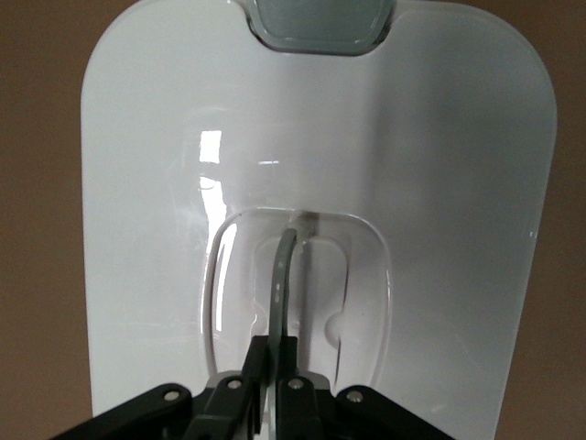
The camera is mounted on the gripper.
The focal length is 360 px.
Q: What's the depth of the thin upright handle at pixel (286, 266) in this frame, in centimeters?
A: The depth is 17 centimeters.
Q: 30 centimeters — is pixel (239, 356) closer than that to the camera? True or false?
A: True.
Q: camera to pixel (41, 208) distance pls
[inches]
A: Roughly 7 inches.
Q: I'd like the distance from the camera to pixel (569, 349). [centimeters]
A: Close to 18 centimeters.
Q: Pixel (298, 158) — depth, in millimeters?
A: The camera is 171 millimeters from pixel (298, 158).
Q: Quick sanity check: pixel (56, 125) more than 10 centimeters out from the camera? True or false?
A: True.
